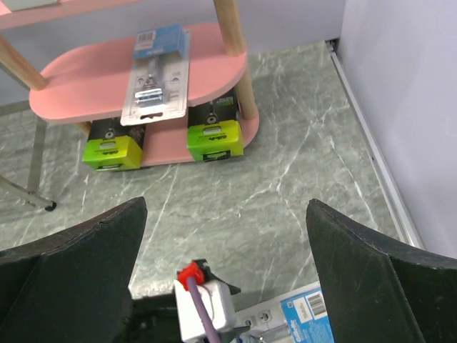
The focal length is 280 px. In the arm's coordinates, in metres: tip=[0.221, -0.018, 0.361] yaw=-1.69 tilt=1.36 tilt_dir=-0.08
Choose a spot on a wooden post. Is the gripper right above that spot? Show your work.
Wooden post: at (227, 13)
Going straight down, the gripper lands at: (275, 280)
Offset right in the image ≈ -0.026 m
Offset up in the image ≈ 0.314 m
Image right, in the arm's axes = (cos(yaw), sin(yaw)) = (cos(-1.69), sin(-1.69)) = (-0.119, -0.993)
Image up, in the arm's axes = (-sin(yaw), cos(yaw)) = (0.993, -0.119)
Move = offset right × image right + offset up × image up = -0.026 × (-0.119, -0.993) + 0.314 × (0.993, -0.119) = (0.315, -0.012) m
Target = tip + move = (0.221, -0.018) + (0.315, -0.012) = (0.536, -0.030) m
Length of the move = √(0.315² + (-0.012)²) = 0.315 m
Lined up (within 0.02 m)? 0.315 ≥ 0.02, so no
